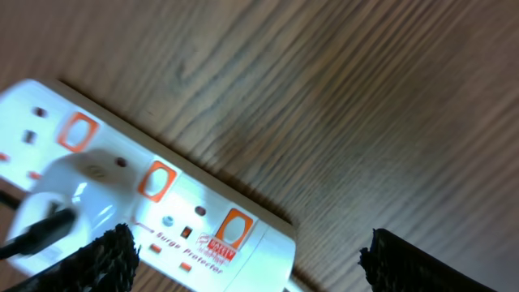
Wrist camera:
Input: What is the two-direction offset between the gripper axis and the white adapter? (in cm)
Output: Needs 8.7 cm left and 0.4 cm up to point at the white adapter.
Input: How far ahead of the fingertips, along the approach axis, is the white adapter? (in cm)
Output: 4.6 cm forward.
